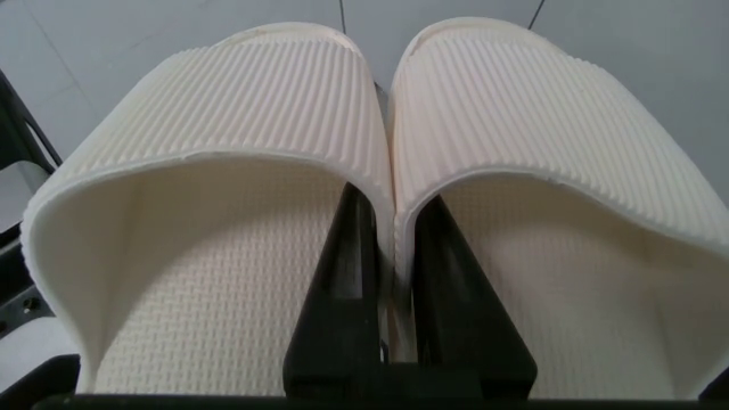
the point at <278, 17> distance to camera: 77.8 cm
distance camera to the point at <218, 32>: 76.9 cm
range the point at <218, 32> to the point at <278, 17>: 12.8 cm
